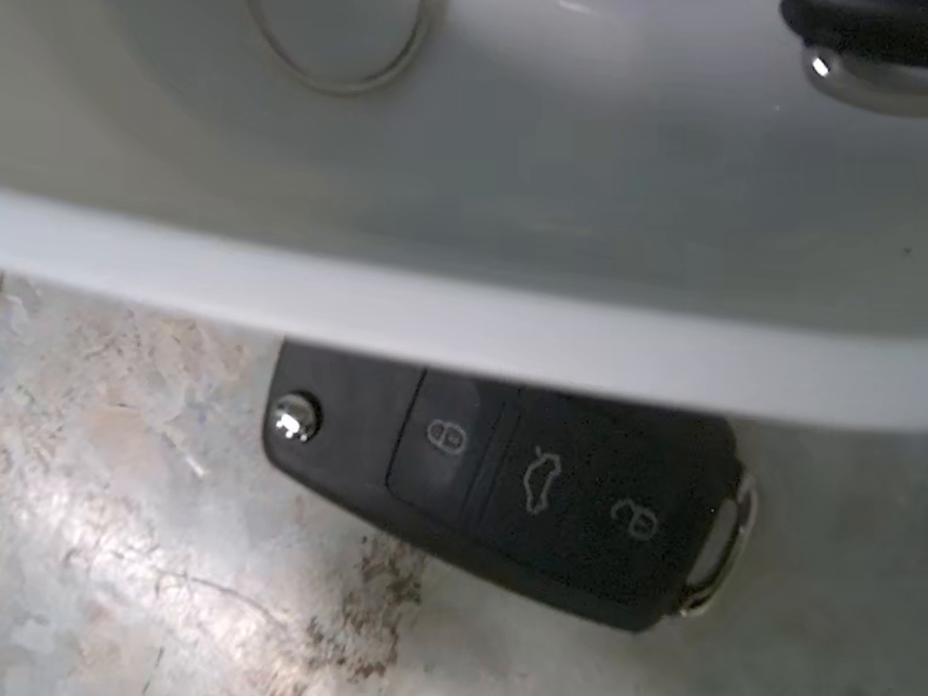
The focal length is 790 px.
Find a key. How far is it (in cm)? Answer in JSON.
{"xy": [511, 501], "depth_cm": 11.0}
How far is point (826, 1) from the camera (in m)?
0.10
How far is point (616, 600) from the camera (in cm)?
11.0
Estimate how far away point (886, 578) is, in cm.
12.2
